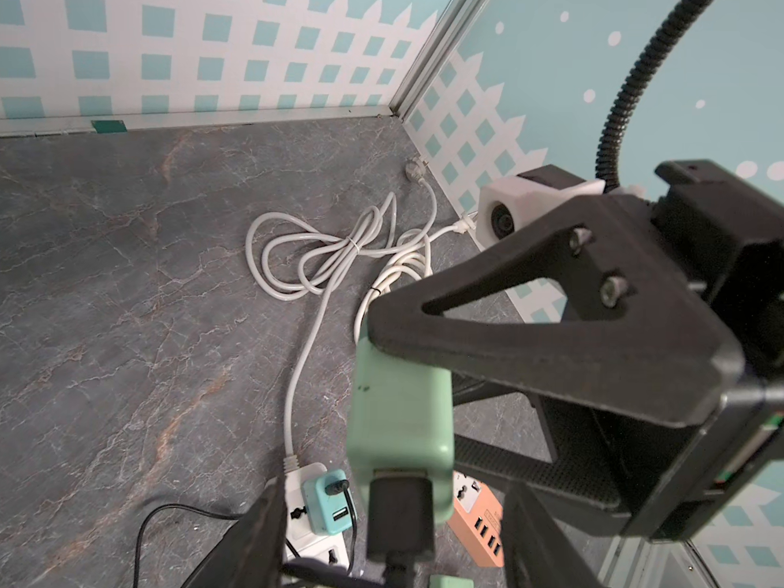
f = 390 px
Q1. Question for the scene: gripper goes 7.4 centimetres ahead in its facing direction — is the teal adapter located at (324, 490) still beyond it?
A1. Yes.

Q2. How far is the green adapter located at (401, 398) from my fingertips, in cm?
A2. It's 2.6 centimetres.

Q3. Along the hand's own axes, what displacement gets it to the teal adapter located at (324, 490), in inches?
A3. Go 2.1 inches to the left, 7.1 inches down and 5.7 inches forward.

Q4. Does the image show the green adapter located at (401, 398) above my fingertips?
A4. Yes.

